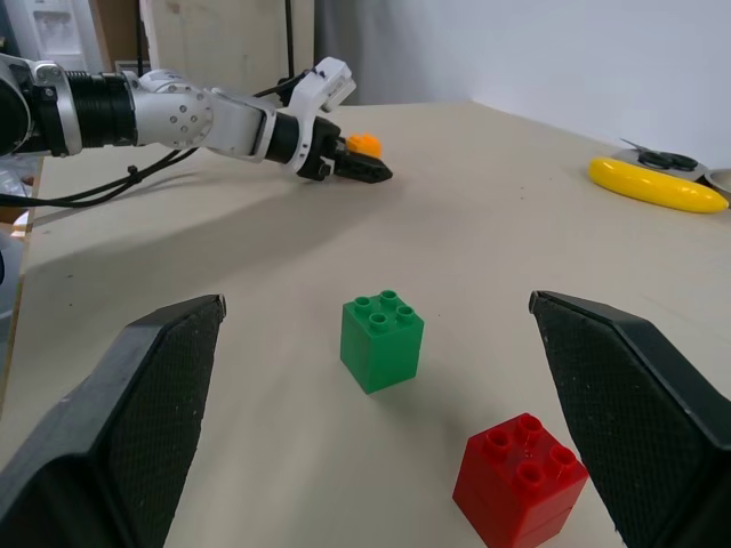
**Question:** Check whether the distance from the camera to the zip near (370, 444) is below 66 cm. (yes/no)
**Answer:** not visible

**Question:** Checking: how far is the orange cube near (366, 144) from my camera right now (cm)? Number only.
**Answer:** 50.3

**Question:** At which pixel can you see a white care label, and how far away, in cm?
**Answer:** no white care label visible

